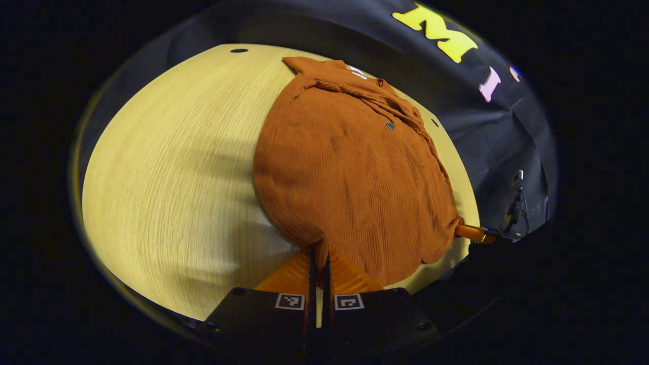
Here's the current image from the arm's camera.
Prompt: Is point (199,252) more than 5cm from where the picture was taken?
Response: Yes

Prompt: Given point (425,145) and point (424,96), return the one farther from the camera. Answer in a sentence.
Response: Out of point (425,145) and point (424,96), the one further from the camera is point (424,96).

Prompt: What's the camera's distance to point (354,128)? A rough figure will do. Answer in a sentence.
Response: Point (354,128) appears at a camera distance of 24cm.

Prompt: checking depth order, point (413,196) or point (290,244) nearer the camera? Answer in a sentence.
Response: Out of point (413,196) and point (290,244), closest to the camera is point (290,244).

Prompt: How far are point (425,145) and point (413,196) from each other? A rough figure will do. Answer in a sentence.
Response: Point (425,145) and point (413,196) are 21cm apart.

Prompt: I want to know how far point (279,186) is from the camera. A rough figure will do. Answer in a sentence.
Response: The distance between the lens and point (279,186) is 16cm.

